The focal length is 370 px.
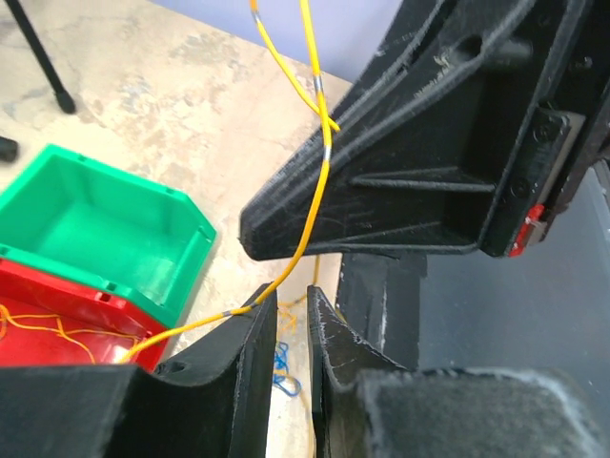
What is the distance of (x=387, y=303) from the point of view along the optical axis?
471 mm

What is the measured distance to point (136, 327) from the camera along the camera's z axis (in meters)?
0.331

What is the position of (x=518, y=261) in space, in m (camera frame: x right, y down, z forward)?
(0.331, 0.048, 0.586)

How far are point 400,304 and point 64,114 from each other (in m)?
0.495

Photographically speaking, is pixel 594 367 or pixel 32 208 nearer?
pixel 32 208

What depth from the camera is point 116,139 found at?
476mm

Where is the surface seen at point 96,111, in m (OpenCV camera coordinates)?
(-0.285, -0.161, 0.489)

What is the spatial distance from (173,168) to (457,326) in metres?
0.424

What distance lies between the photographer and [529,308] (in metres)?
0.544

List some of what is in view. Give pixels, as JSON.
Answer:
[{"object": "yellow cable", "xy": [313, 215]}]

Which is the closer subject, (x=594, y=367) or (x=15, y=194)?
(x=15, y=194)

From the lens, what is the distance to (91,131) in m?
0.471

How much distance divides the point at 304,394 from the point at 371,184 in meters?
0.335

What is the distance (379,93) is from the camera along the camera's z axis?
11.0cm

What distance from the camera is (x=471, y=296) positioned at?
0.520m

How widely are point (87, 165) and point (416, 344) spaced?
0.414 m

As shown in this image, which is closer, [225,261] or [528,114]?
[528,114]

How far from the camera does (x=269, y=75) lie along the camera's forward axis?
25.05 inches
